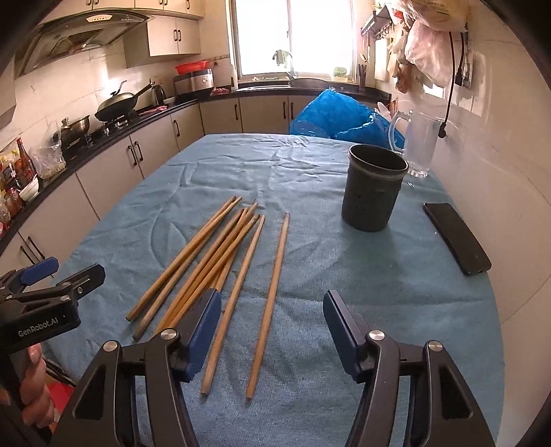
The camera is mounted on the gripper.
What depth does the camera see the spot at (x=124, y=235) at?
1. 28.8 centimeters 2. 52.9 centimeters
1.

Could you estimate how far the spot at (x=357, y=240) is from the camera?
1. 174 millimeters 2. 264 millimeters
2.

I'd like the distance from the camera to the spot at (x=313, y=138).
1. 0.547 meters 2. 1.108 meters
1.

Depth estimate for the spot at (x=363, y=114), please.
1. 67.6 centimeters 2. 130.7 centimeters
1.

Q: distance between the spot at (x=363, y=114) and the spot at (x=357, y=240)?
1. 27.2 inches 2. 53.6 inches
1.

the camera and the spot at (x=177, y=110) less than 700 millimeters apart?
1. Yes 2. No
2.

